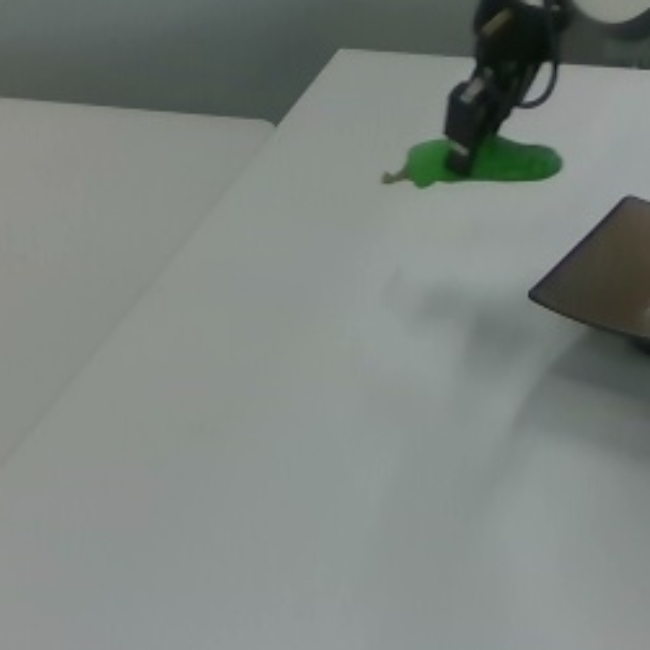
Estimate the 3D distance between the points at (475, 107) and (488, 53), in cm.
4.3
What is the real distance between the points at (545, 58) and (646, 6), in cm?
20.0
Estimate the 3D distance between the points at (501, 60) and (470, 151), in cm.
10.0
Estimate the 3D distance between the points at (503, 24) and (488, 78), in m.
0.048
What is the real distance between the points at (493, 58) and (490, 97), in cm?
3.9
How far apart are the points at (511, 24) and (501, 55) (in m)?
0.028
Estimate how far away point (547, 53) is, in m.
1.242
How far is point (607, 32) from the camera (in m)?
1.084
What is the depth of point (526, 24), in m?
1.216
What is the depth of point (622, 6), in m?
1.052
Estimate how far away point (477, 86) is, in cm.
125.6
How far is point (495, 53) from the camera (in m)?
1.242
